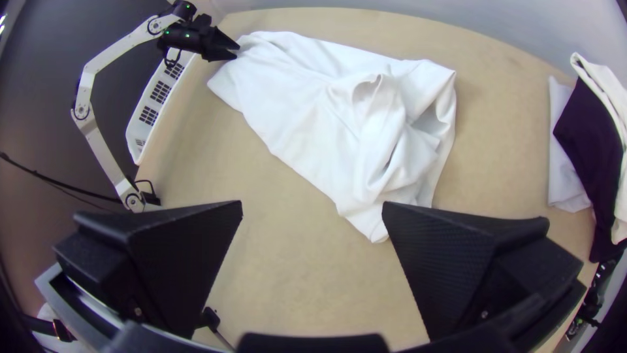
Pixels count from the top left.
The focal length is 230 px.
1. Given point x=229, y=86 and point x=382, y=48, return the one closer to the camera. Use a full sentence.
From the camera's viewpoint, the closer of point x=229, y=86 and point x=382, y=48 is point x=382, y=48.
2. Compute the depth of point x=456, y=206 in camera coordinates. Use a full sentence.
From where the picture was taken, point x=456, y=206 is about 24.3 cm away.
3. depth from camera for point x=268, y=238
Use a full sentence.
From where the picture was taken, point x=268, y=238 is about 34.2 cm away.
4. How far off is point x=314, y=11 from whoever took this picture? Use a full sentence.
The z-distance from the camera to point x=314, y=11 is 48.1 cm.
5. Camera-to-point x=444, y=153 range? Use a full sentence.
The camera sees point x=444, y=153 at a depth of 27.1 cm.
